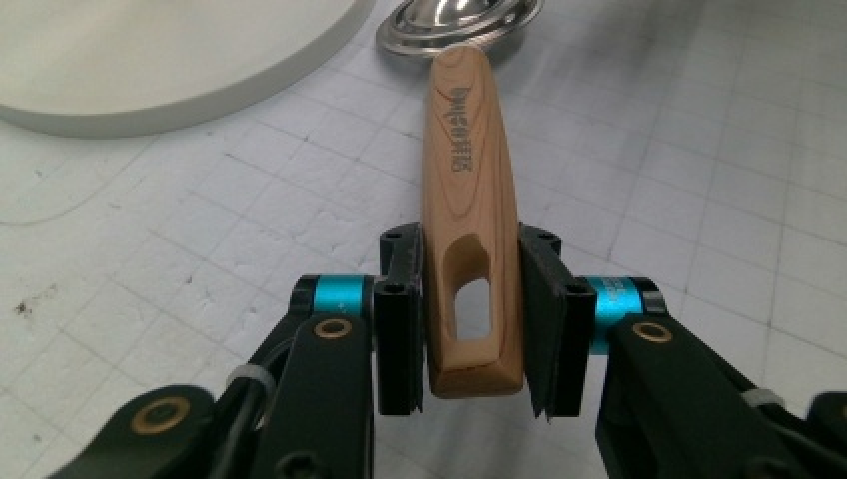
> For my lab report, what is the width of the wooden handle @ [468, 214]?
2.0 centimeters, roughly.
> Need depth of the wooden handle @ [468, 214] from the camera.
Approximately 9.1 centimeters.
